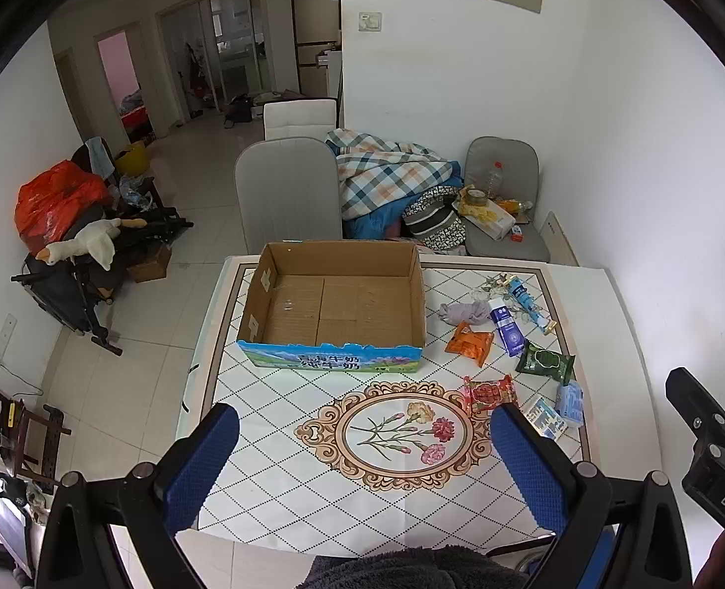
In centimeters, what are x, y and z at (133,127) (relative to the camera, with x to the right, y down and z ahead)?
(-346.6, -263.6, 313.4)

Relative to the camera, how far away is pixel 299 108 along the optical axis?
1.281 meters

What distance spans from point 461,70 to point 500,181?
54.6cm

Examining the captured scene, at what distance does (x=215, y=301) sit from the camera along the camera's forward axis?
68.5cm

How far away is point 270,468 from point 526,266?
78.6 cm

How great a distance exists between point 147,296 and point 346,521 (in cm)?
181.1

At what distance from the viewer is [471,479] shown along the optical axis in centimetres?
44.8

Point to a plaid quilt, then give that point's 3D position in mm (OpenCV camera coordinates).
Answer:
(387,169), at (96, -489, 1119)

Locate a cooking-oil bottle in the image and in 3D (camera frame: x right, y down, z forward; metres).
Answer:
(496, 179), at (0.612, -0.539, 1.241)

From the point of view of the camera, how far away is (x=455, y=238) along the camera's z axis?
1.255 metres

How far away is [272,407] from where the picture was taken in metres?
0.535

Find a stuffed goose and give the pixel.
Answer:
(87, 243)

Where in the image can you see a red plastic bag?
[57,199]

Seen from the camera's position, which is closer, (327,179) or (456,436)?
(456,436)

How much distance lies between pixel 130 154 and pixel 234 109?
1.402 m

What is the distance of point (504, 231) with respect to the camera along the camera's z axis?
1189 mm

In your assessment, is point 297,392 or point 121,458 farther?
point 121,458

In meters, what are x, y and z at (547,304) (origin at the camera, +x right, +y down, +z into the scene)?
(0.472, 0.019, 0.676)

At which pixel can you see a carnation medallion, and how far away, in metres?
(395, 432), 0.508 metres

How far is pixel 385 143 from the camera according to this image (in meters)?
1.231

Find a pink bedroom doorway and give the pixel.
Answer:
(121, 72)

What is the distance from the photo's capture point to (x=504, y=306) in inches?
25.32
